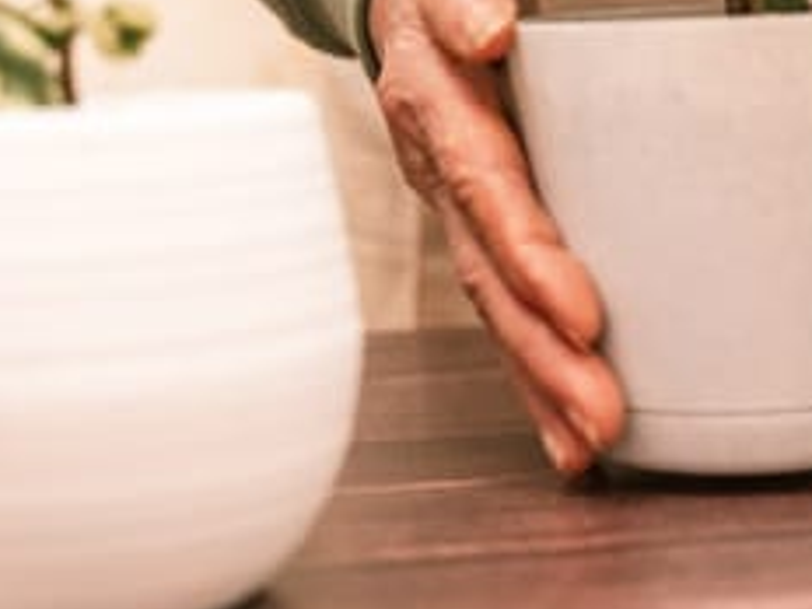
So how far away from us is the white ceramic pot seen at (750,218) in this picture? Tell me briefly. In camera coordinates, the white ceramic pot seen at (750,218) has a depth of 87.4 cm.
